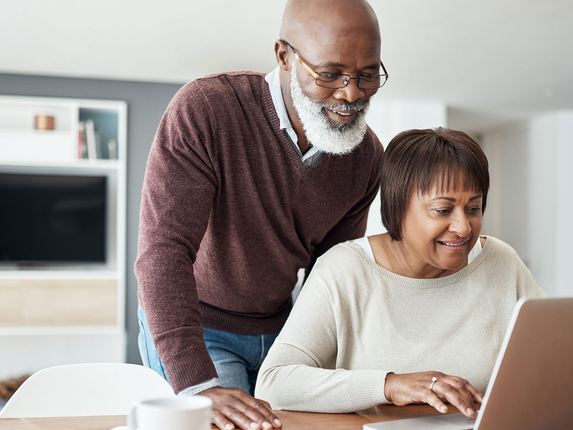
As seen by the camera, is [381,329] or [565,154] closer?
[381,329]

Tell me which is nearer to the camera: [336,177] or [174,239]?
[174,239]

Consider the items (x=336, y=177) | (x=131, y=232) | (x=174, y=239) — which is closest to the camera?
(x=174, y=239)

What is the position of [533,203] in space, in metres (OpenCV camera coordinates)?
(2.88, -0.13, 7.39)

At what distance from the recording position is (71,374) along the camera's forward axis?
1.26 metres

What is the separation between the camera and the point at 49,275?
17.3ft

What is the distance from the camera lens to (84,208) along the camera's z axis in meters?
5.56

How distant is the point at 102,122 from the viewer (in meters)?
5.72

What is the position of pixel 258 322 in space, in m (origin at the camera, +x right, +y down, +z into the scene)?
(-0.07, 0.27, 1.64)

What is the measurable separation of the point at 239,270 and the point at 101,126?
450 cm

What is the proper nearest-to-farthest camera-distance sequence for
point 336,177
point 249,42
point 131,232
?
point 336,177 → point 249,42 → point 131,232

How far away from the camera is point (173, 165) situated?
1288mm

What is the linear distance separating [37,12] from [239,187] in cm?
303

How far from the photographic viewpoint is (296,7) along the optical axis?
1.29m

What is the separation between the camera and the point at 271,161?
149cm

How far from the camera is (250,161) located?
1.47 m

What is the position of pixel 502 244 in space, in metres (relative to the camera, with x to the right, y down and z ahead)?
(0.50, 0.07, 1.46)

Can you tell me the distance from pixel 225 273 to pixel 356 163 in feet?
1.38

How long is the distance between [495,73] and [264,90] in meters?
4.11

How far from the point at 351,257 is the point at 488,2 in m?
2.69

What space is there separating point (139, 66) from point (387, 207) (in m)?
4.12

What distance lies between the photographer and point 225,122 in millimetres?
1417

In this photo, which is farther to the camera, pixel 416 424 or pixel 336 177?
pixel 336 177
